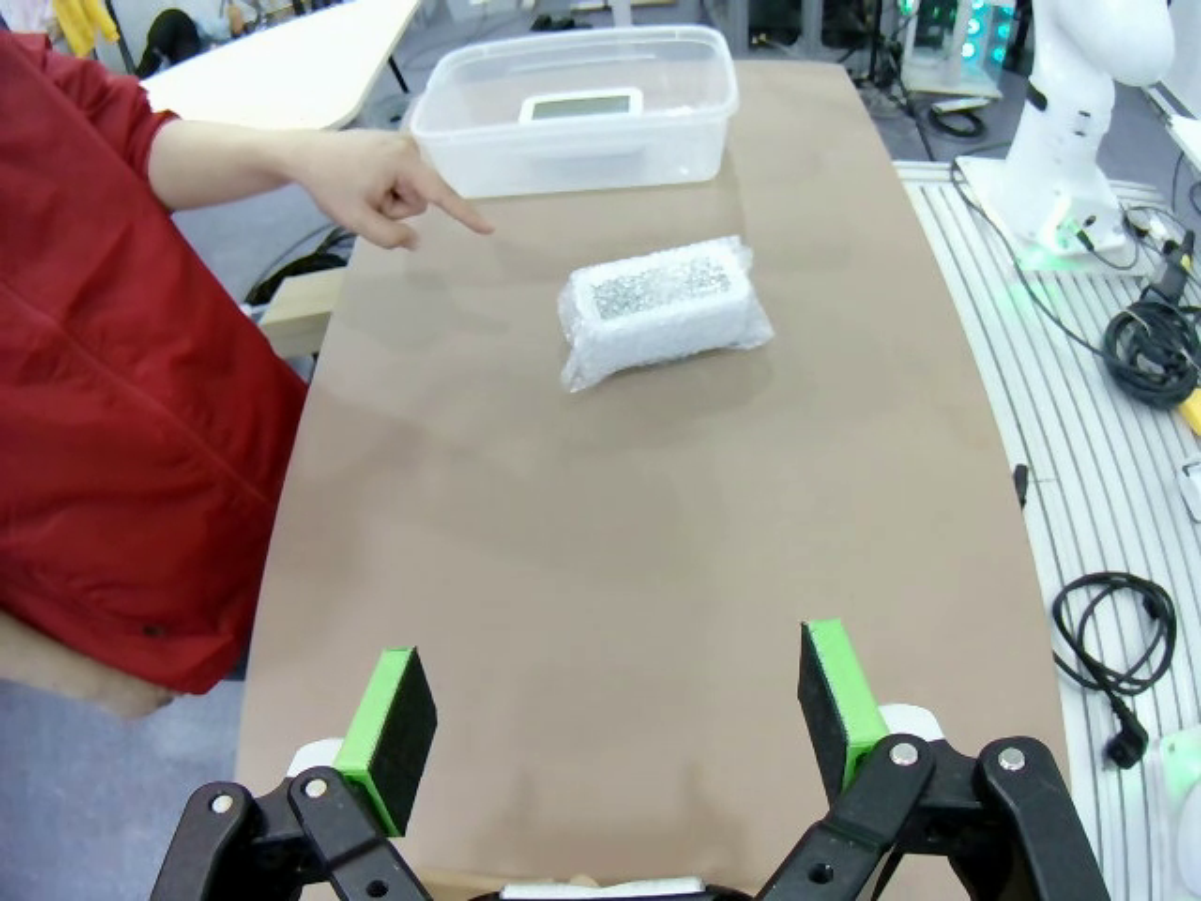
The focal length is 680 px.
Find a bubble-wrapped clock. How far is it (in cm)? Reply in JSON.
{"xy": [661, 310], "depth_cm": 51.8}
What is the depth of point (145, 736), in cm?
134.6
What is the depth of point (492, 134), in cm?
59.8
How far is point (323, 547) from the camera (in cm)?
50.8
